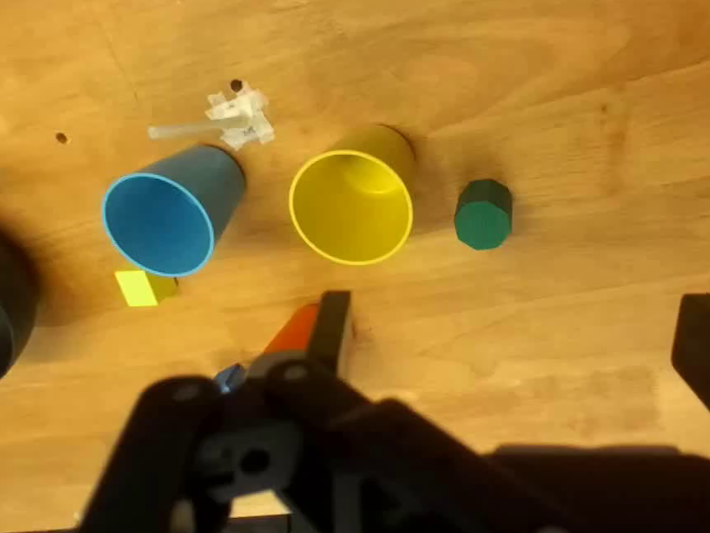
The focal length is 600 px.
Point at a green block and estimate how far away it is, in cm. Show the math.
Position in the image: (485, 200)
Edge pixels: (483, 180), (483, 249)
Span in pixels = 249 − 180 = 69 px
Physical span ≈ 4.9 cm
Distance from the camera = focal length × physical span / span in pixels = 600 × 4.9 / 69 = 42.6 cm
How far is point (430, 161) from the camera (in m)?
0.435
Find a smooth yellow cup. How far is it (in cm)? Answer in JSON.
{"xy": [350, 189], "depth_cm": 44.3}
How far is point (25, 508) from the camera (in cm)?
74.8
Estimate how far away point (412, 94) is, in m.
0.413
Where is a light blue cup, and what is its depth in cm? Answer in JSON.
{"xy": [170, 204], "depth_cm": 46.4}
